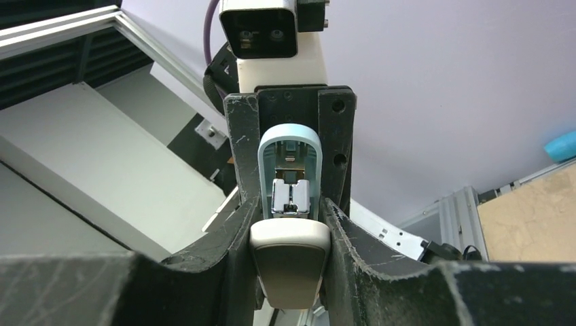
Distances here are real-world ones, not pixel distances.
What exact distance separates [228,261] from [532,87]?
2.262ft

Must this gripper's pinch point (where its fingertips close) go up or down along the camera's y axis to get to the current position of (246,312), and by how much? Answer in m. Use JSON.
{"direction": "down", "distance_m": 0.018}

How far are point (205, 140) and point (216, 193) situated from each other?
188.8 centimetres

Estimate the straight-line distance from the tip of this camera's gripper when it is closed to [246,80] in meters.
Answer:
0.100

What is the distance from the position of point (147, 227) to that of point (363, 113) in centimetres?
232.7

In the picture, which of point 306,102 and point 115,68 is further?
point 115,68

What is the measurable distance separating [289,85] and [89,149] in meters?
2.929

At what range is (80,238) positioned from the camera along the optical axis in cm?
232.3

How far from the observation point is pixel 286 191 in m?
0.133

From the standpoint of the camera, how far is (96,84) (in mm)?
2991

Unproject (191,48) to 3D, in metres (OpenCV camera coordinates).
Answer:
(-0.251, -0.291, 0.721)

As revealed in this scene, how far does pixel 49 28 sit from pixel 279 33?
2.160 feet

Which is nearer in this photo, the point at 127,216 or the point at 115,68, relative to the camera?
the point at 127,216

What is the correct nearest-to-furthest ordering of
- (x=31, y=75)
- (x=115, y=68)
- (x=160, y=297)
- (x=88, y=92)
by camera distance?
(x=160, y=297), (x=31, y=75), (x=88, y=92), (x=115, y=68)

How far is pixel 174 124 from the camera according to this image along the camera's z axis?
3.238 m

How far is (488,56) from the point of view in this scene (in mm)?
540

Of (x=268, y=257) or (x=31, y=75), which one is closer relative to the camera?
(x=268, y=257)

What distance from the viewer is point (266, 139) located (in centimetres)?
12.9

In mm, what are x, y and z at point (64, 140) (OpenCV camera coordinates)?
(-1922, -225, 2450)

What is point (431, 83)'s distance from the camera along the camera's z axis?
0.600 metres

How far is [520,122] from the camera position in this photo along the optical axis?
591 millimetres

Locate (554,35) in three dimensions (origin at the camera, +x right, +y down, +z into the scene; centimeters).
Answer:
(44.2, -22.2, 49.4)

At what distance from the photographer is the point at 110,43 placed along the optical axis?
284.4 centimetres

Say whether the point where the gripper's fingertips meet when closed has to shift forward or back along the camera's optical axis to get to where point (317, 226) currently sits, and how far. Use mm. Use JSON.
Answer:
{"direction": "back", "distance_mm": 45}

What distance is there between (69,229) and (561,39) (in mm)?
2964

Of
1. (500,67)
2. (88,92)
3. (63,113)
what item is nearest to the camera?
(500,67)

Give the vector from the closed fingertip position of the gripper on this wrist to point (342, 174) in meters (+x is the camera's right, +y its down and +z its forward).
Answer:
(0.031, -0.021, 0.029)
